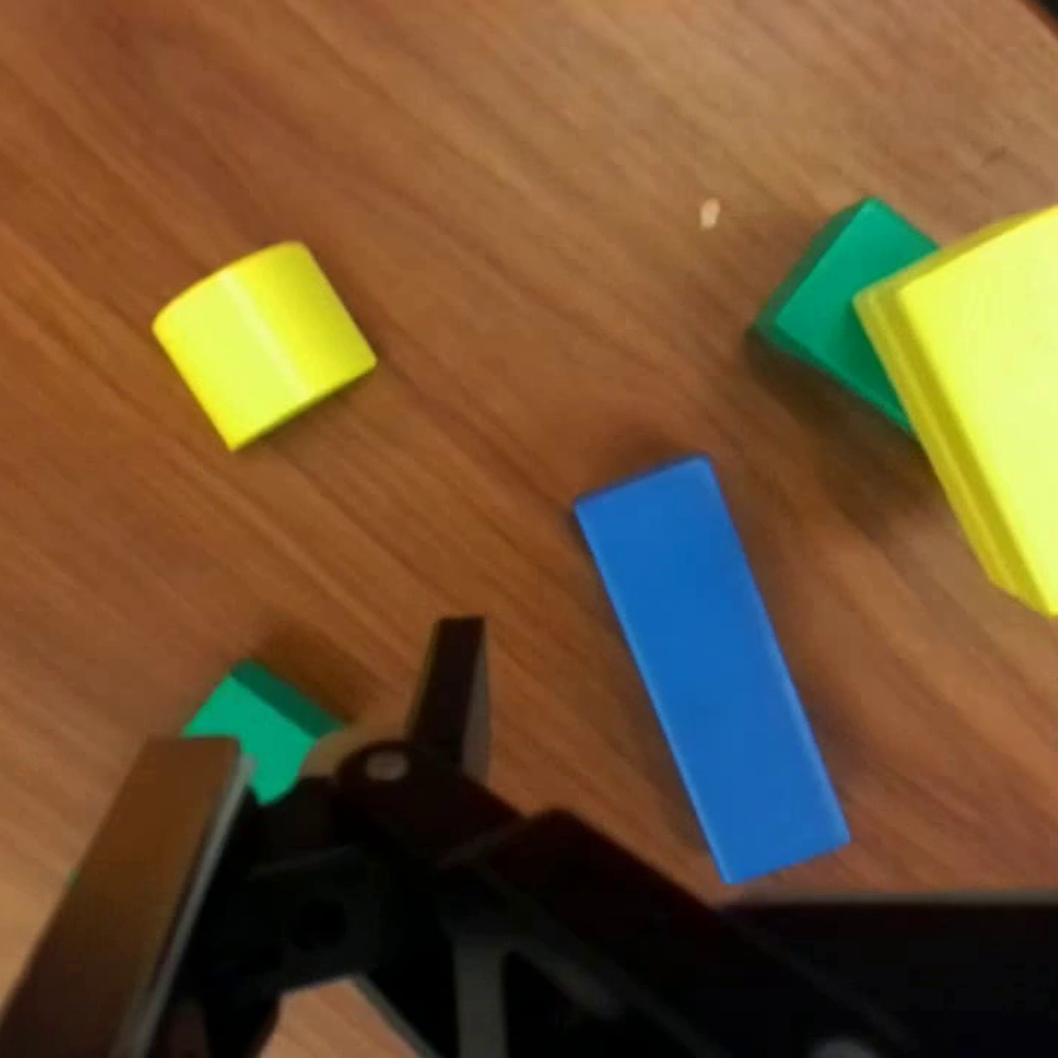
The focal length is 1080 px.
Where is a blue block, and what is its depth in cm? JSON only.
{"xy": [657, 523], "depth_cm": 22.2}
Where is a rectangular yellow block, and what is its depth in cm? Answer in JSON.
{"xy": [991, 328], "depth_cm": 17.7}
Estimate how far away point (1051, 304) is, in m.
0.18
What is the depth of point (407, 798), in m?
0.11
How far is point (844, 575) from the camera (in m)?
0.24
